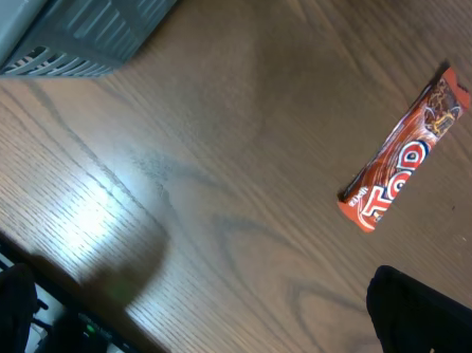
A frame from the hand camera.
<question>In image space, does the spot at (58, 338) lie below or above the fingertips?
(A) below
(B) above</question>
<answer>A</answer>
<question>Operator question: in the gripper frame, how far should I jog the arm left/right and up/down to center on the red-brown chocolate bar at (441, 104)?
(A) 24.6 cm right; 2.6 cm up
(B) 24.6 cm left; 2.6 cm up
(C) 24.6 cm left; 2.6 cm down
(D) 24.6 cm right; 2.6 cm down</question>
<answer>D</answer>
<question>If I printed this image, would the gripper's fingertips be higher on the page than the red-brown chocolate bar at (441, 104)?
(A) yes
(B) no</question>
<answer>B</answer>
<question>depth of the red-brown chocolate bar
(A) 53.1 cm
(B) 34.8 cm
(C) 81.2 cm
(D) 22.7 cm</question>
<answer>B</answer>
